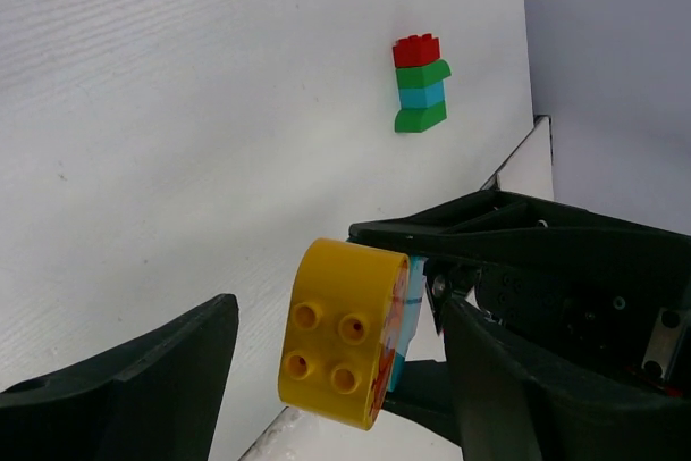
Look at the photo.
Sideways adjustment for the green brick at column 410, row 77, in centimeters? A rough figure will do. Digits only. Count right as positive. 6
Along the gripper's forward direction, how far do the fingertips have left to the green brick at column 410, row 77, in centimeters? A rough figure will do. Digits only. 31
